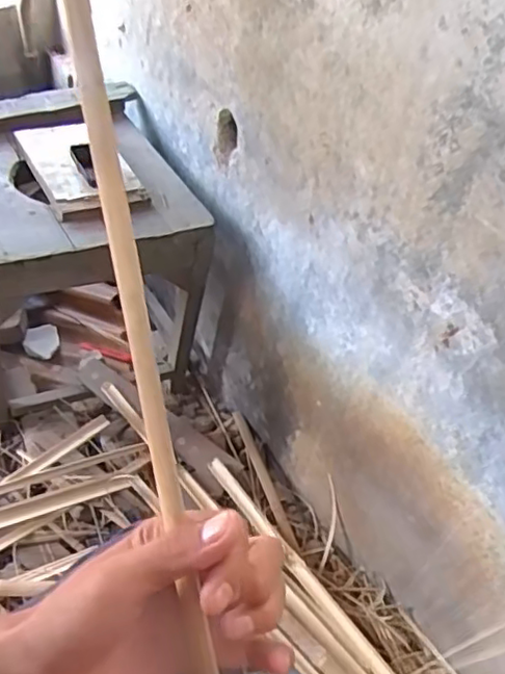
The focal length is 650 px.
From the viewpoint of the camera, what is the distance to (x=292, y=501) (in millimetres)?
1229

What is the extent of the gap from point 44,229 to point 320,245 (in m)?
0.43

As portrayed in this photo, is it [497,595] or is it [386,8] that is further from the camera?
[497,595]

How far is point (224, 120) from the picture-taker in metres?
1.10

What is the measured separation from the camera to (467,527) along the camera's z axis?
88.8 cm

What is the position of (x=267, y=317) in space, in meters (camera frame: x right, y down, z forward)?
(0.024, -0.031, 1.161)

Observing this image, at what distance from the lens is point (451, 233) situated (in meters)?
0.78

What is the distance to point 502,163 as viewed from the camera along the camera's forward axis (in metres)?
0.71

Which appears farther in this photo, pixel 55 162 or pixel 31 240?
pixel 55 162

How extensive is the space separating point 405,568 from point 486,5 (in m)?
0.77

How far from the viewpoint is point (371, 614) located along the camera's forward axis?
1.05 metres

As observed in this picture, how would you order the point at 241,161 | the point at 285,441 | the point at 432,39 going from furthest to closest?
the point at 285,441, the point at 241,161, the point at 432,39

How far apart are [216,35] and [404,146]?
42.5 centimetres

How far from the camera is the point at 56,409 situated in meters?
1.24

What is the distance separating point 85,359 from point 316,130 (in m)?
0.73

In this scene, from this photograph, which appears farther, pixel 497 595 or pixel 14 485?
pixel 14 485

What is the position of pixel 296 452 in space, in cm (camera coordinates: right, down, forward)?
(8.1, 21.8, 121.5)

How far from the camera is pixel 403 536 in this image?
39.96 inches

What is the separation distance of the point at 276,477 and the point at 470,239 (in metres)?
0.67

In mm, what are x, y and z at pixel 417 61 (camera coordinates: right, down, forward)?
(178, -299, 764)

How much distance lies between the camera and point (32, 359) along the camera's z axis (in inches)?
53.94

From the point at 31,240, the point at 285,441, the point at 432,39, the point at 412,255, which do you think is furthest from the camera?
the point at 285,441

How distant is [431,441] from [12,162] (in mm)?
818
